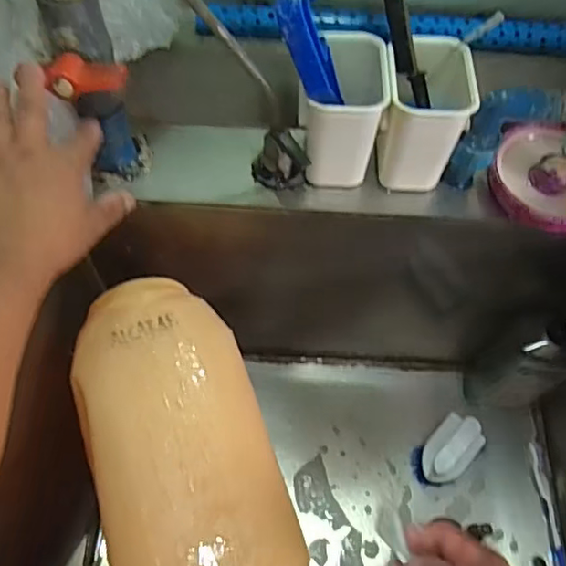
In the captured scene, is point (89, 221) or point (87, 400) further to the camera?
point (87, 400)

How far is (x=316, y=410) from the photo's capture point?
0.84m

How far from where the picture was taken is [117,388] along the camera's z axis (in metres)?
0.52

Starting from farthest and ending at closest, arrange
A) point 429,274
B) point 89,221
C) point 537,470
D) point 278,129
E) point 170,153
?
point 429,274, point 537,470, point 170,153, point 278,129, point 89,221

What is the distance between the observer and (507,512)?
30.80 inches

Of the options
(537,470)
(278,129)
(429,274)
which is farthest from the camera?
(429,274)

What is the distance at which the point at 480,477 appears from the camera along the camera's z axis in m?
0.80

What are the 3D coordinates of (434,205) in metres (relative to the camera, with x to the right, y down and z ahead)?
(0.148, -0.076, 0.572)

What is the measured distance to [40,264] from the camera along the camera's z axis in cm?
38.3

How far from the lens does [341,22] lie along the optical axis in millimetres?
547

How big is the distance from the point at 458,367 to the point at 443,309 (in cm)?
8.9

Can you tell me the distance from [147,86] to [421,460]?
58.7 cm

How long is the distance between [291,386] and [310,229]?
0.23 metres

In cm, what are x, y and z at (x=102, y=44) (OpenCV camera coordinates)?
(-14.9, -19.7, 47.8)

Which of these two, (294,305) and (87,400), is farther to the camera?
(294,305)

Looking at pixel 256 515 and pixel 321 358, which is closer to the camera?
pixel 256 515

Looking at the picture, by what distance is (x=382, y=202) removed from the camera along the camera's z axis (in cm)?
58.2

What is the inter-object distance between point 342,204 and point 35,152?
28.9 centimetres

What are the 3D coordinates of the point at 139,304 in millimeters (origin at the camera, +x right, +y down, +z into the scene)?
(-139, 21, 564)

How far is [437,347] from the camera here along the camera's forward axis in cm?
88.1

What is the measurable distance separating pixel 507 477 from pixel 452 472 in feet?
0.33

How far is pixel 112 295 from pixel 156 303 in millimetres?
46

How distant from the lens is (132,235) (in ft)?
2.04
